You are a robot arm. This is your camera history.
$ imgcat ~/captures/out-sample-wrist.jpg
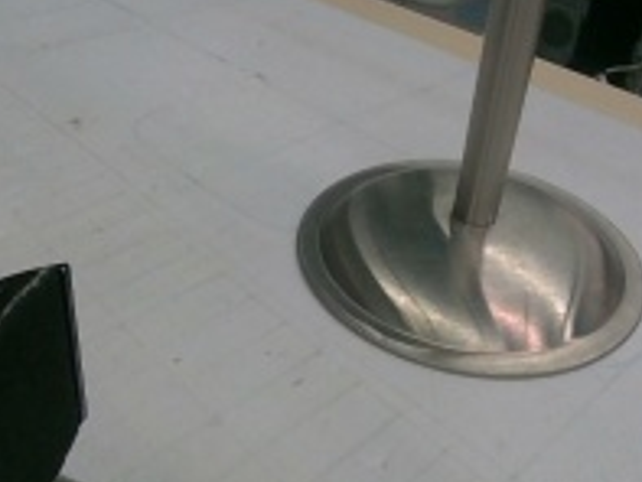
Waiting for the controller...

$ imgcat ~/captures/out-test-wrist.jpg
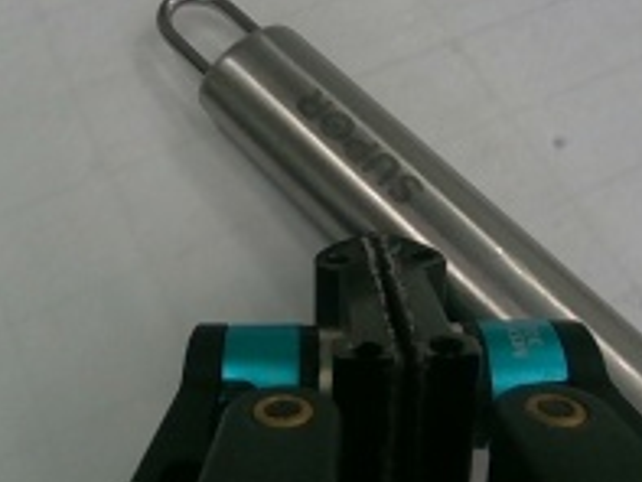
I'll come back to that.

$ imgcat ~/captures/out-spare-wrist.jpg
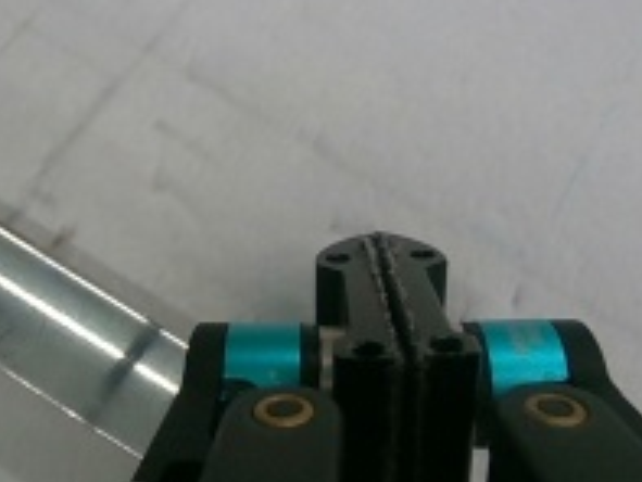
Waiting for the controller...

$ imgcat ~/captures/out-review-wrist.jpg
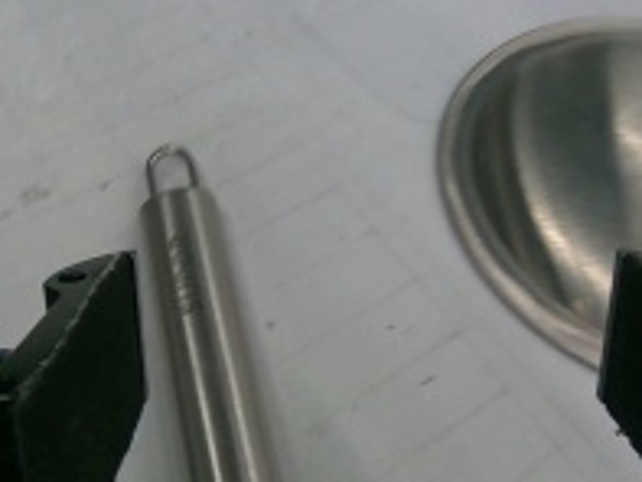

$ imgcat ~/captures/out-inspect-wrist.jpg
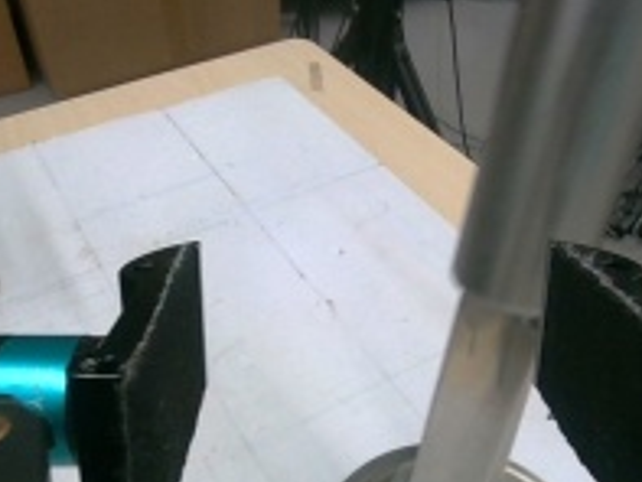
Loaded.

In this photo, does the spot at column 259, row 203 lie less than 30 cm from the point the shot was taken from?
No.
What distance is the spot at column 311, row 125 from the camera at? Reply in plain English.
69 cm or so.
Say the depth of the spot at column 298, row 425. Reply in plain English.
Roughly 43 cm.
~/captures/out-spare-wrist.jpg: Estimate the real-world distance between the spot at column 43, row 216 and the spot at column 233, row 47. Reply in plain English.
Somewhere around 4 cm.
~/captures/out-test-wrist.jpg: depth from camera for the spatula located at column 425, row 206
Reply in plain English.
Roughly 10 cm from the viewpoint.
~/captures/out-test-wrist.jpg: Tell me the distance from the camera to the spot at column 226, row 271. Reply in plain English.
Estimated at 12 cm.
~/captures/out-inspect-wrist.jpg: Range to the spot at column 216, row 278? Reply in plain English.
I'd say 53 cm.
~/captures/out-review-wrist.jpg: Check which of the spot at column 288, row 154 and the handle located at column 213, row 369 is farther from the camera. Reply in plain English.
The spot at column 288, row 154 lies farther out.
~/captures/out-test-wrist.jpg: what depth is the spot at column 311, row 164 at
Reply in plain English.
It's 11 cm away.
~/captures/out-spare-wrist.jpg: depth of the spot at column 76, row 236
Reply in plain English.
About 11 cm from the camera.
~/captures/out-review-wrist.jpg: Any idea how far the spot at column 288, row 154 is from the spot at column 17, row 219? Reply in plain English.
approx 8 cm
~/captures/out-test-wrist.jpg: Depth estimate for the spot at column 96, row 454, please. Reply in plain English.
Roughly 10 cm.
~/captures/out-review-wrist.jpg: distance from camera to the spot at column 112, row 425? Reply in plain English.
The camera is 8 cm from the spot at column 112, row 425.
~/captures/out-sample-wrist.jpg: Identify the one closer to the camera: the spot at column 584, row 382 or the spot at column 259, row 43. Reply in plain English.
That's the spot at column 584, row 382.
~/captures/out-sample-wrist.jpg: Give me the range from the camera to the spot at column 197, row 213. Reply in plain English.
The spot at column 197, row 213 sits about 32 cm away.
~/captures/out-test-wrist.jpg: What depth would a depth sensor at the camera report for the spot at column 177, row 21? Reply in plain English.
Maybe 14 cm.
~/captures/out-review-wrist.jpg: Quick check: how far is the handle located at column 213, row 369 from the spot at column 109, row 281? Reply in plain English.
It comes to 9 cm.
